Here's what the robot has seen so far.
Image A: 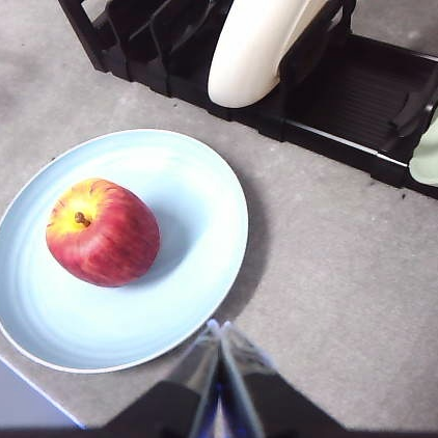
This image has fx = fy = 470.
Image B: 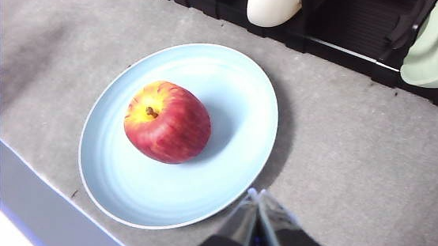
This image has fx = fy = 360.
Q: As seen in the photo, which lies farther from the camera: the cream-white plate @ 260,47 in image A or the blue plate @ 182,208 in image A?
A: blue plate
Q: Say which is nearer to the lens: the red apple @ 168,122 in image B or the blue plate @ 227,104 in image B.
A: red apple
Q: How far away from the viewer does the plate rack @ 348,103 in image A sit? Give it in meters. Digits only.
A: 0.387
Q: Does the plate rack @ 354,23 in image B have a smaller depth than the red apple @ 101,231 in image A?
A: no
